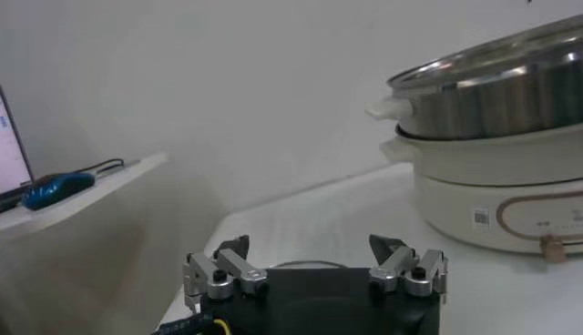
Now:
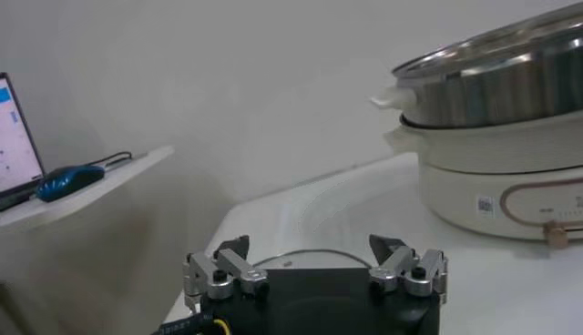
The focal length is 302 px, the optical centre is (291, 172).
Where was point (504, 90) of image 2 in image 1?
[500, 102]
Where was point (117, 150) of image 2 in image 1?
[109, 157]
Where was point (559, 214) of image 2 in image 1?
[557, 227]
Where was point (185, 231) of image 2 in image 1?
[177, 240]
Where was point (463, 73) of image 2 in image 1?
[459, 84]
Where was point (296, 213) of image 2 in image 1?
[290, 223]
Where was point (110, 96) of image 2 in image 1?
[104, 101]
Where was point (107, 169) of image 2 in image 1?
[97, 176]
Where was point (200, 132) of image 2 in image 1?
[195, 139]
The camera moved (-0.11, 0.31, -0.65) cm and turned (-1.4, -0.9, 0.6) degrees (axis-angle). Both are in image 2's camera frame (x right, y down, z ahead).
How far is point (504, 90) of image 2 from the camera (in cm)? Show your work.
In image 1: (500, 102)
Lens distortion: small
With the camera's turn undone = (500, 102) rotated by (1.4, 0.9, -0.6) degrees = (508, 91)
Shift in x = 508 - 504 = 4 px, too small to triangulate
Depth by eye ~ 28.4 cm
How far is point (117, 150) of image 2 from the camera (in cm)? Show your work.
In image 1: (109, 157)
Lens distortion: small
With the camera's turn undone = (109, 157) rotated by (1.4, 0.9, -0.6) degrees = (115, 152)
Shift in x = 115 - 117 = -2 px, too small to triangulate
Depth by eye ~ 77.9 cm
